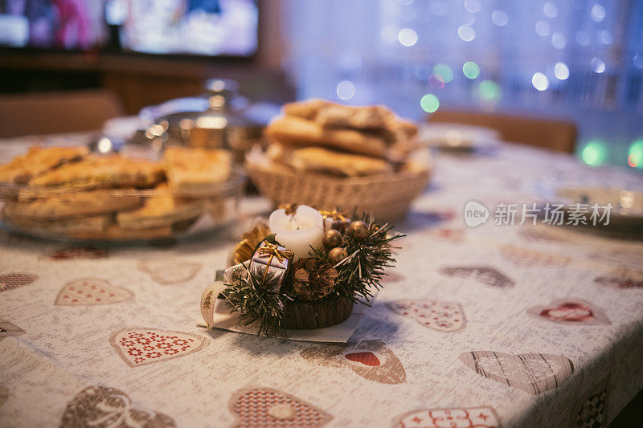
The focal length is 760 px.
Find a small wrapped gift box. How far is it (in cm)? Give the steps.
Location: (270, 266)
Opposite edges: (264, 289), (276, 244)
Apparent size = sqrt((276 - 264)**2 + (289 - 244)**2) = 47 px
Actual size ~ 3.6 cm
Distance = focal length * actual size / apparent size = 760 * 3.6 / 47 = 58.2 cm
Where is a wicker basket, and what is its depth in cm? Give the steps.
Location: (341, 189)
Opposite edges: (252, 181), (419, 193)
Apparent size = sqrt((419 - 252)**2 + (193 - 181)**2) = 167 px
Actual size ~ 19.4 cm
Distance = focal length * actual size / apparent size = 760 * 19.4 / 167 = 88.3 cm
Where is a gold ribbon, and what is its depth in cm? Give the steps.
Location: (272, 254)
Opposite edges: (261, 284), (284, 248)
Apparent size = sqrt((284 - 261)**2 + (284 - 248)**2) = 43 px
Actual size ~ 3.4 cm
Distance = focal length * actual size / apparent size = 760 * 3.4 / 43 = 60.1 cm
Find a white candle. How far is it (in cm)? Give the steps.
Location: (298, 230)
Opposite edges: (269, 218), (321, 238)
Apparent size = sqrt((321 - 269)**2 + (238 - 218)**2) = 56 px
Actual size ~ 4.5 cm
Distance = focal length * actual size / apparent size = 760 * 4.5 / 56 = 61.1 cm
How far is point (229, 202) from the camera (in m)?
0.860
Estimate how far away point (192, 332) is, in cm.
62.5
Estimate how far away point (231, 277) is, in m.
0.602
